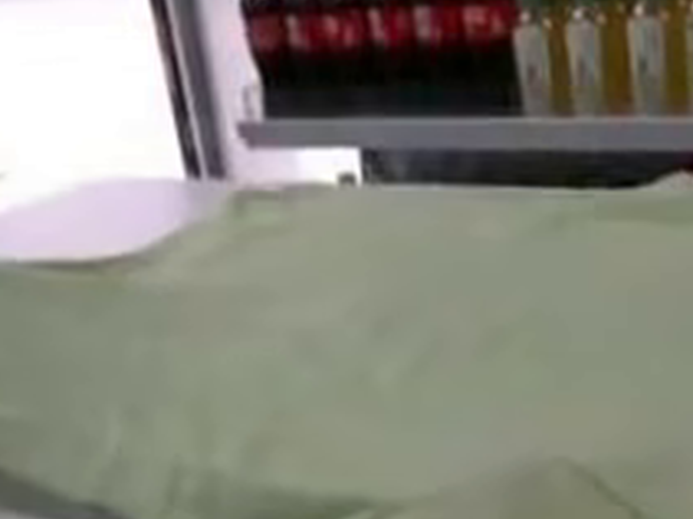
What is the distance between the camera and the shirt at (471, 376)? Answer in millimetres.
497

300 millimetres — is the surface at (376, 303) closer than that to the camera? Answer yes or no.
no

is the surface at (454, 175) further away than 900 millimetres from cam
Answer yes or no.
yes

